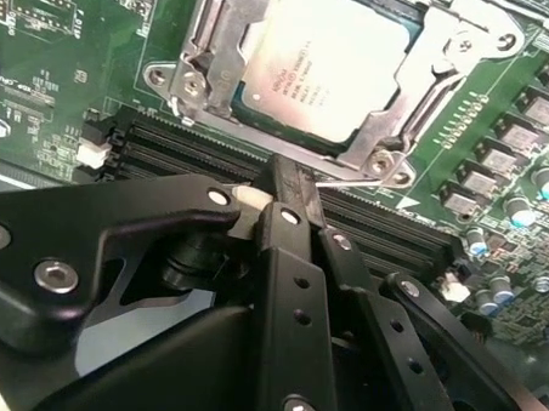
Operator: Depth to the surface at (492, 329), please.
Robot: 22.8 cm
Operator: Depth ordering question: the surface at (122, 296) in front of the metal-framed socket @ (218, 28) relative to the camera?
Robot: yes
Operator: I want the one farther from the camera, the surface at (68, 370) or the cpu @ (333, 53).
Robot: the cpu @ (333, 53)
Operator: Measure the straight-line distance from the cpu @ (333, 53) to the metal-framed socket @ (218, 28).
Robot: 3.6 cm
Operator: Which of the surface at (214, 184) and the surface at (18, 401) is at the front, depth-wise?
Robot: the surface at (18, 401)
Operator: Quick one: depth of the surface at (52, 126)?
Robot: 18.0 cm
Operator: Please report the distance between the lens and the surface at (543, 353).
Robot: 23.8 cm
